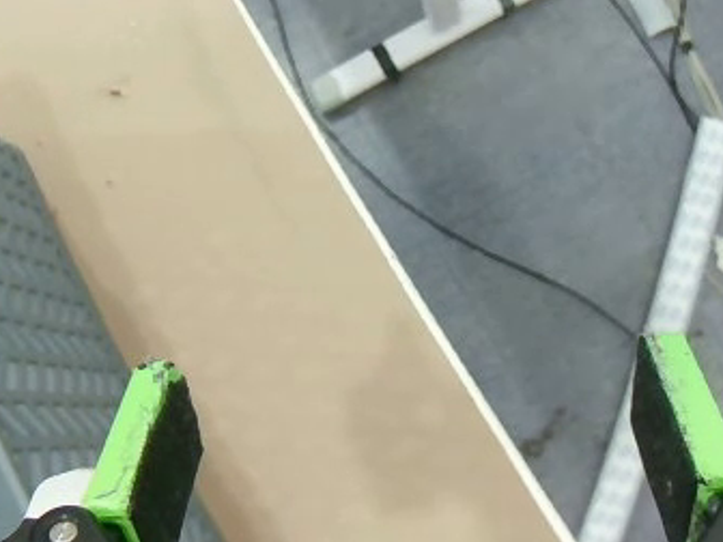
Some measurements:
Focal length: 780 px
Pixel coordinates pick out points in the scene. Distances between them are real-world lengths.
Q: Report the point-to-point distance between point <629, 190> and point <325, 452>.
A: approx 97.5 centimetres
Q: Report the point-to-point distance between point <442, 106> and point <440, 452>.
A: approx 101.2 centimetres
Q: Report the point-to-point distance between point <179, 104> and point <119, 523>.
A: approx 27.7 centimetres
Q: Please tell me the depth of point <440, 452> as seen from the camera.
A: 30.4 centimetres from the camera.
Q: Along the viewing direction, how far away is point <541, 74>?
A: Its depth is about 122.4 centimetres.
Q: Point <179, 104> is less than 20 centimetres from camera, true?
A: no
Q: Point <629, 190> and point <325, 452>: which of them is farther from the lens?
A: Point <629, 190>, I'd say.
Q: which one is more distant point <119, 523> or point <442, 106>
A: It would be point <442, 106>.
